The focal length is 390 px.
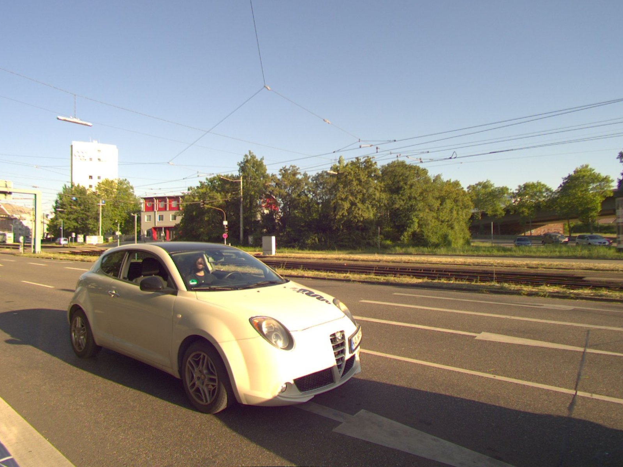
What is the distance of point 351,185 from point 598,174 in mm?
54405

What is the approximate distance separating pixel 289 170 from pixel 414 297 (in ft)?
157

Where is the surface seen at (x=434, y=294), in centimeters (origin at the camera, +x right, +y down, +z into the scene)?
(328, 157, 1074)

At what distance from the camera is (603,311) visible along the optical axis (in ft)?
26.3

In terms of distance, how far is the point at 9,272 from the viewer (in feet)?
59.3

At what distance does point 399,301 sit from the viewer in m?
9.40

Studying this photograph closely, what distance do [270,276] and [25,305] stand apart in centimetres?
735

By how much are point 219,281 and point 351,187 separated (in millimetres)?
42277

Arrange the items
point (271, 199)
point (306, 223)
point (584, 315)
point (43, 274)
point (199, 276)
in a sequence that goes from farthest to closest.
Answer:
point (271, 199)
point (306, 223)
point (43, 274)
point (584, 315)
point (199, 276)

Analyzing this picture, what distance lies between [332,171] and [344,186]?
376 centimetres

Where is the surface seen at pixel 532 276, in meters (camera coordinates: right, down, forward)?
(8.96, 1.70, 16.59)

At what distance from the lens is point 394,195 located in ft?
160

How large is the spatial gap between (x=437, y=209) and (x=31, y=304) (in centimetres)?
4690

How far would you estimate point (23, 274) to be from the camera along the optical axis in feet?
54.3

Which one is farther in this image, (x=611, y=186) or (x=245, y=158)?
(x=611, y=186)

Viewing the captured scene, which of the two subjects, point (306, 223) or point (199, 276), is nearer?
point (199, 276)

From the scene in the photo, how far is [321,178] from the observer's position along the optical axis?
5936 cm

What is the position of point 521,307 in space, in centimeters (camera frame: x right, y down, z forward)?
(438, 150, 854)

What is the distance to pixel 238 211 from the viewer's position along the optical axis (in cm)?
6356

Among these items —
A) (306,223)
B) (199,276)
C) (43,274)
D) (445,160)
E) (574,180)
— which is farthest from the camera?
(574,180)

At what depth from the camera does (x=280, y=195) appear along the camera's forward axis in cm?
5217

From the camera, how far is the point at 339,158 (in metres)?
50.9
